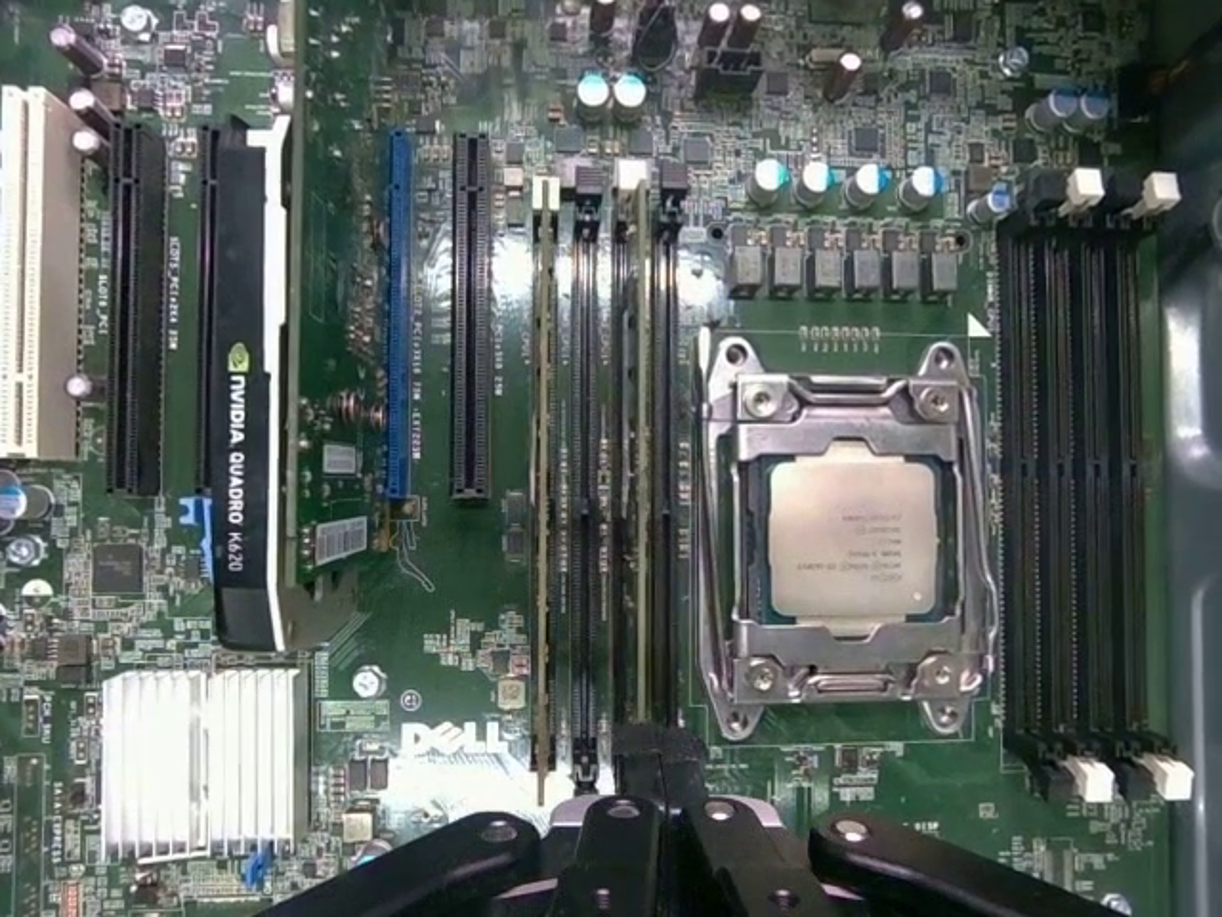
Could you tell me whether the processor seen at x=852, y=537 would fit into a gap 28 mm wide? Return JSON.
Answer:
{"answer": false}
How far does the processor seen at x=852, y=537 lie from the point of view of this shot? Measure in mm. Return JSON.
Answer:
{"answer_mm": 190}
